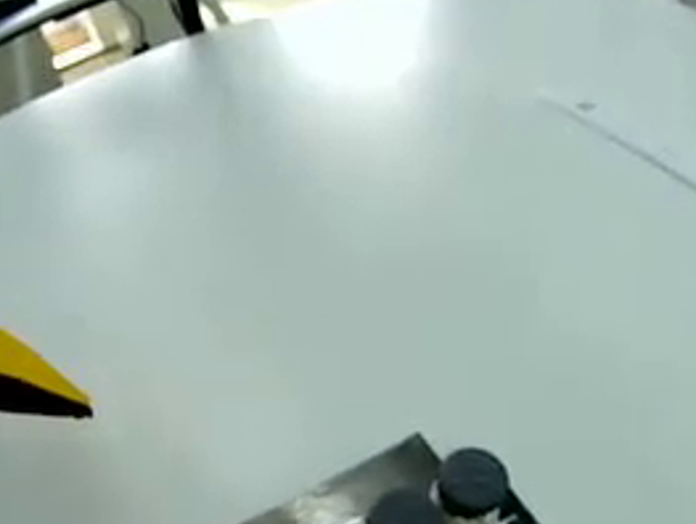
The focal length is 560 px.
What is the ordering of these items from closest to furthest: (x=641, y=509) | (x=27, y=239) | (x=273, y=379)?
(x=641, y=509), (x=273, y=379), (x=27, y=239)

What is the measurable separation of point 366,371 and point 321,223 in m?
0.116

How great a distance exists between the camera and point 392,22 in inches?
25.71

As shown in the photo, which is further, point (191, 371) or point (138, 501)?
point (191, 371)

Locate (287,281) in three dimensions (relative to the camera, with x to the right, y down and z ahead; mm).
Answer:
(-32, 11, 296)

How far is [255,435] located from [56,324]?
148mm

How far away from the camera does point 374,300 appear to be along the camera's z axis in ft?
0.920

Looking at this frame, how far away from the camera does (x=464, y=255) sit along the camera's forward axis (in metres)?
0.302

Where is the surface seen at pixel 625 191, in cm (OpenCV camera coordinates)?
(18.6, -5.2, 34.3)

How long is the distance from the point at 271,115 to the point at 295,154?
0.081m

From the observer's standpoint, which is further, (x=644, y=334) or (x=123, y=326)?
(x=123, y=326)

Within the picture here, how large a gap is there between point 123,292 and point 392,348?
0.516ft

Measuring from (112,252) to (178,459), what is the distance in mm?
169

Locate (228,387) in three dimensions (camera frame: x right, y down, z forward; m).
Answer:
(-0.053, 0.056, 0.244)

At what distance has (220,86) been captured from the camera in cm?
53.6

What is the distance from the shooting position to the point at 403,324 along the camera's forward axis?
0.266 meters

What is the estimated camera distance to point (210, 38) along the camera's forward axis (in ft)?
2.251

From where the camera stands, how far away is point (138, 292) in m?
0.301

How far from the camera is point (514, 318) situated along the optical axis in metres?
0.264

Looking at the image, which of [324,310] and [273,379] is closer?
[273,379]

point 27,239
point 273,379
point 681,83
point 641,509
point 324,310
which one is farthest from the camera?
point 681,83

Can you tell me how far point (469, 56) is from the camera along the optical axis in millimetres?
538

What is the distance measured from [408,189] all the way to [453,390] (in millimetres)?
158
